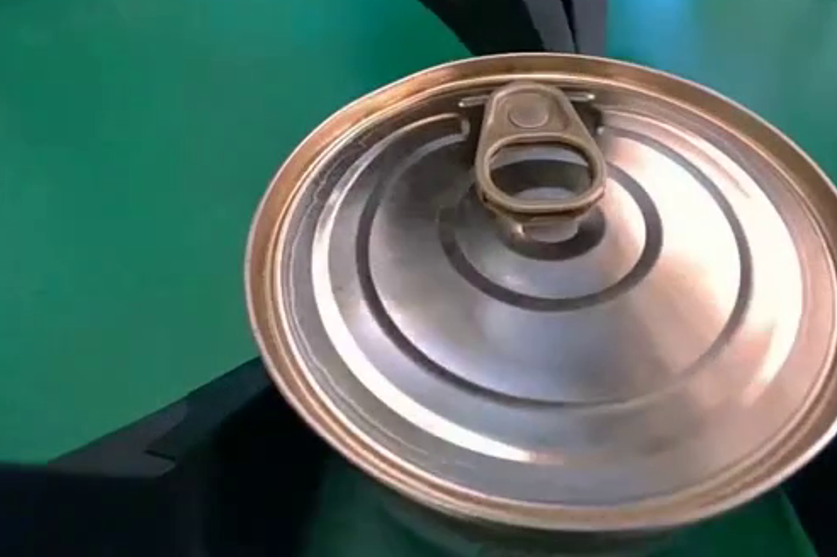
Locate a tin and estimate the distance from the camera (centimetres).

(559, 270), 7.5 cm

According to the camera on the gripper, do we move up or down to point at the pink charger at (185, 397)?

I can't see the pink charger here.

